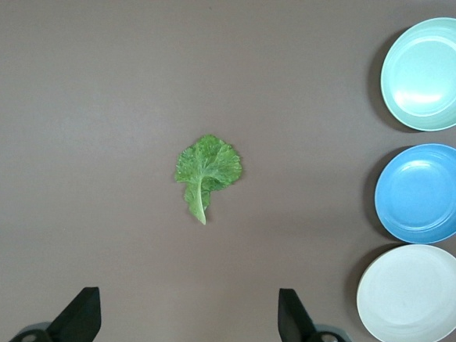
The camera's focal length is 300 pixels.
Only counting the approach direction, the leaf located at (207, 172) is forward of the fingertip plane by 43.5 centimeters.
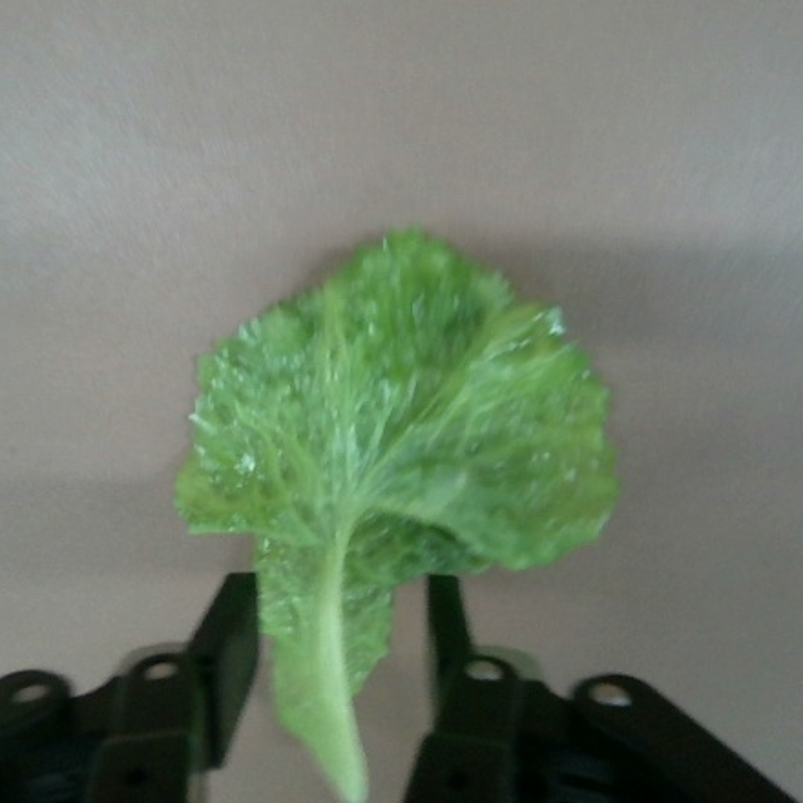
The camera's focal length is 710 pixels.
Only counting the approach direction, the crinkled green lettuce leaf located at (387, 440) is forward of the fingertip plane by 4.3 centimeters.
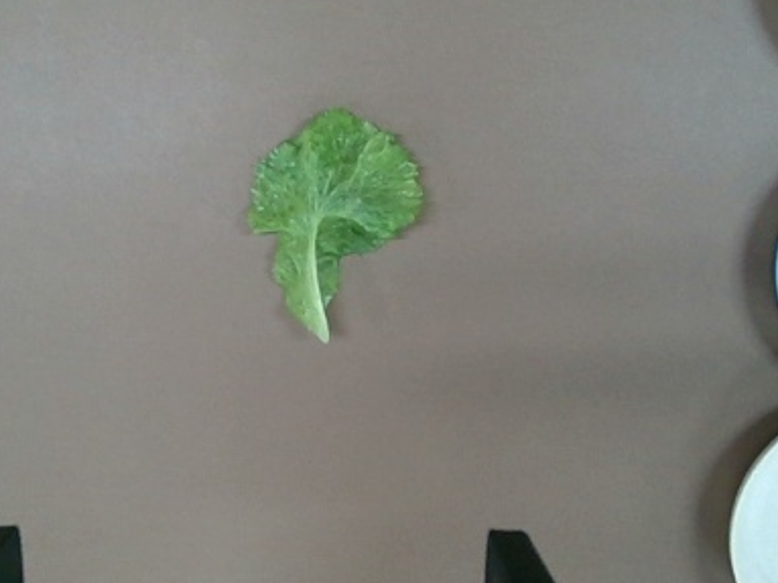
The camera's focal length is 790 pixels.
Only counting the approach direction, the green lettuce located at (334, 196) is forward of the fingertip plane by 43.6 centimeters.
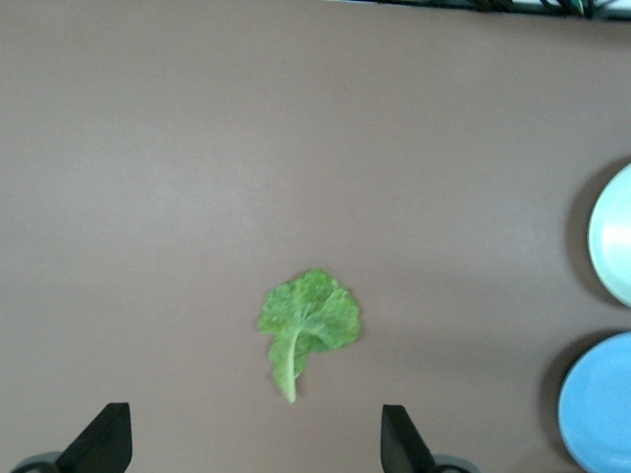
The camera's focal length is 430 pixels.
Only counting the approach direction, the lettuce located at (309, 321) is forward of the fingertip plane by 38.8 centimeters.
